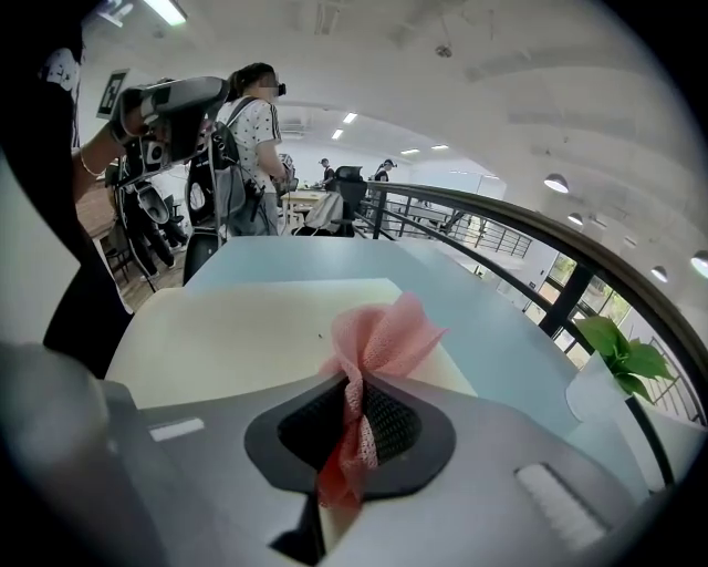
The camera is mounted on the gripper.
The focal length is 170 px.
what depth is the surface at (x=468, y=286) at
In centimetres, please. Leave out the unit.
41.8

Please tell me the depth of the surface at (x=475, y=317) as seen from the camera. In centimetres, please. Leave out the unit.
29.7

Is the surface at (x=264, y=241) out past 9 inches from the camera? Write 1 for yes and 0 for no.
1

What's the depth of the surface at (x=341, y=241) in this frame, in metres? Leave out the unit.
0.557

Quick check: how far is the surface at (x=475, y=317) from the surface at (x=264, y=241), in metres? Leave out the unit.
0.591

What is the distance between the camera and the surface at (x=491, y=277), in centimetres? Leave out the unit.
649.4

